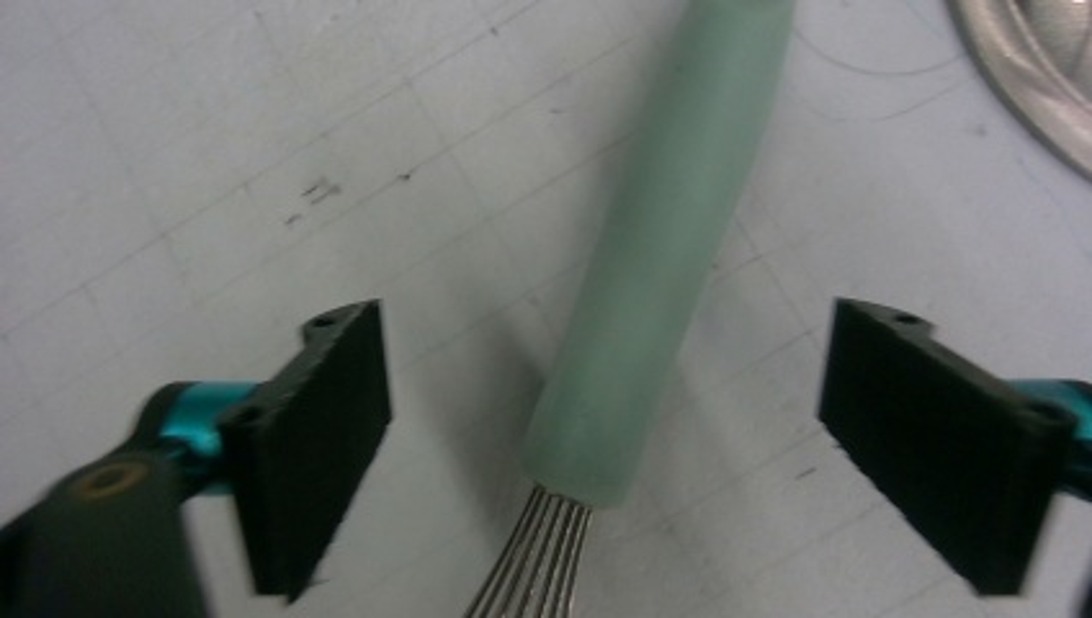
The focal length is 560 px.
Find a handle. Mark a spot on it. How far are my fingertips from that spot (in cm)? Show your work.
Where the fingertips would meet: at (589, 341), depth ≈ 11.2 cm
Handle: at (670, 258), depth ≈ 10.4 cm
Forward = object depth - fingertip depth = 10.4 - 11.2 = -0.8 cm
Right of the fingertips ≈ 1.4 cm
Down from the fingertips ≈ -1.6 cm
Straight-line distance = sqrt(forward^2 + right^2 + down^2) = sqrt((-0.8)^2 + 1.4^2 + (-1.6)^2) = 2.3 cm
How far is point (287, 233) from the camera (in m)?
0.130
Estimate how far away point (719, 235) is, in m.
0.112
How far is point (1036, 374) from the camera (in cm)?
11.5
